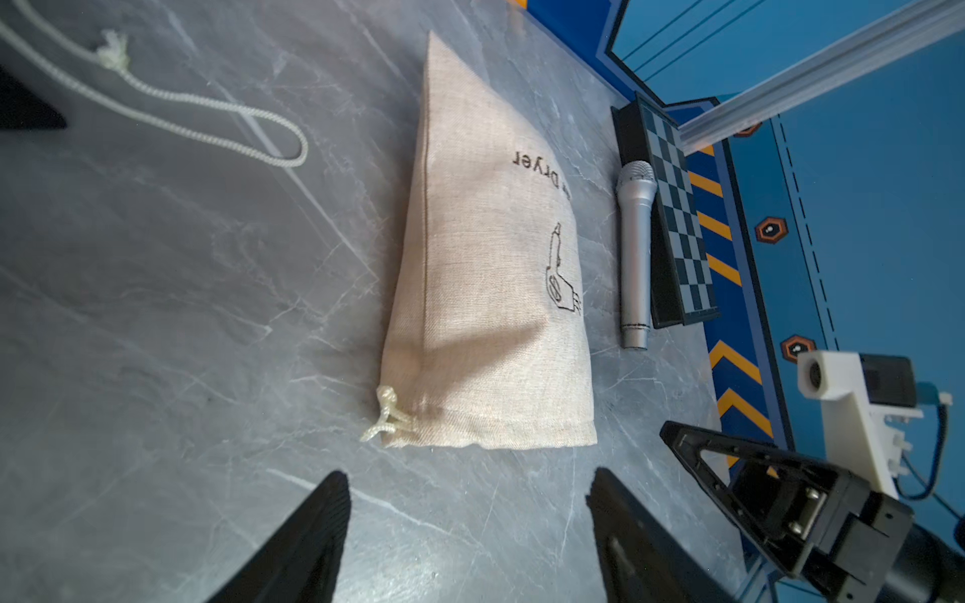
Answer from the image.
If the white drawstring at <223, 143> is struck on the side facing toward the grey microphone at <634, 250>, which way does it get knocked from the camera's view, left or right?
Left.
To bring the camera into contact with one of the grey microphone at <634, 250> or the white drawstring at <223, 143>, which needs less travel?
The white drawstring.
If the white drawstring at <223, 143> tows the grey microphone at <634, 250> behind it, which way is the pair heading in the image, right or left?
Left.
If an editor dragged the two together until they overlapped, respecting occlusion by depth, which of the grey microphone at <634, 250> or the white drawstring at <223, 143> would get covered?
The grey microphone.
